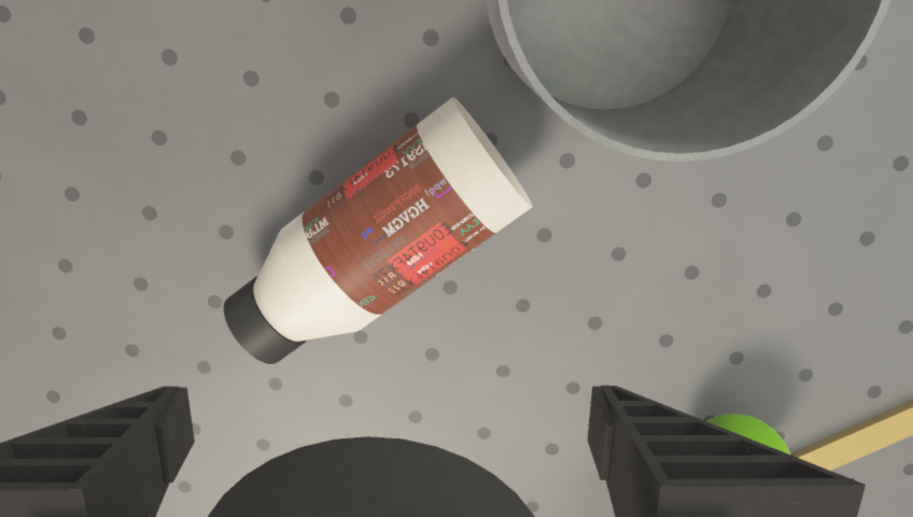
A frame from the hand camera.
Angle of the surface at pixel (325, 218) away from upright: 39 degrees
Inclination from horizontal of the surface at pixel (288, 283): 33 degrees
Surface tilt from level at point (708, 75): 90 degrees
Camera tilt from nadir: 18 degrees
